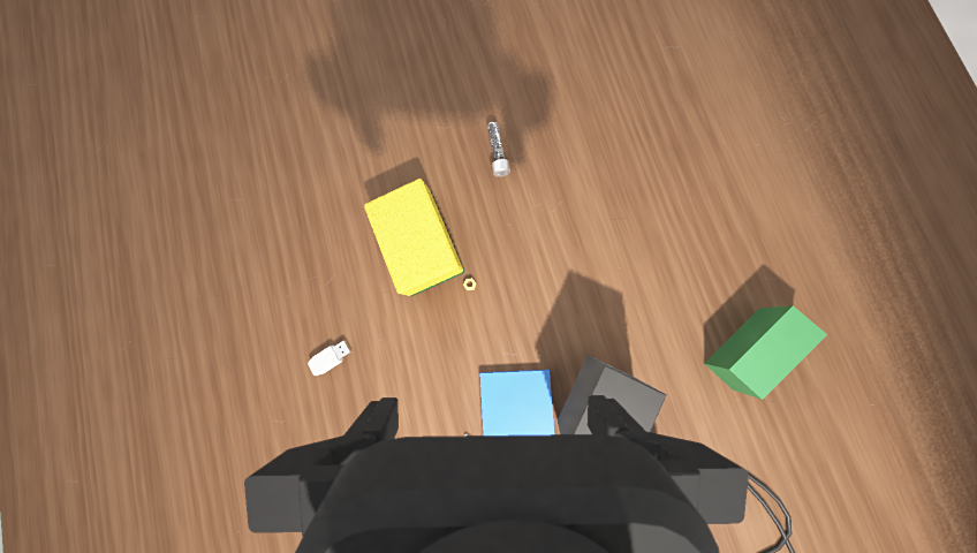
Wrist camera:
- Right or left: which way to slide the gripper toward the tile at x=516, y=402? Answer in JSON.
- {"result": "right"}
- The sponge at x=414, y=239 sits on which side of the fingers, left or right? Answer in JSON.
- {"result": "left"}
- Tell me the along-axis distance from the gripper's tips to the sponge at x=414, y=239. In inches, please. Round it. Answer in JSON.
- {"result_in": 7}
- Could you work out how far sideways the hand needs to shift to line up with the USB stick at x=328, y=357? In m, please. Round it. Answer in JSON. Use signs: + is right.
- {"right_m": -0.14}
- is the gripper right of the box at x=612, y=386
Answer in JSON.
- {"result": false}
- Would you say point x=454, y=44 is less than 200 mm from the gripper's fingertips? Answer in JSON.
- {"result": false}
